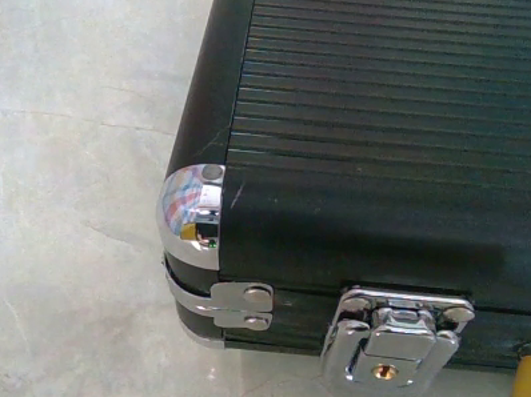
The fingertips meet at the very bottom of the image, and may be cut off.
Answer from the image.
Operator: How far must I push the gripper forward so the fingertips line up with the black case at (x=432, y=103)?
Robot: Approximately 4.5 cm.
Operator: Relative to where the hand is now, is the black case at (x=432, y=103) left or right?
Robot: Right.
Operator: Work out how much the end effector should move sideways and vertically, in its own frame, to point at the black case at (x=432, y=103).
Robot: Right 4.1 cm, up 3.9 cm.
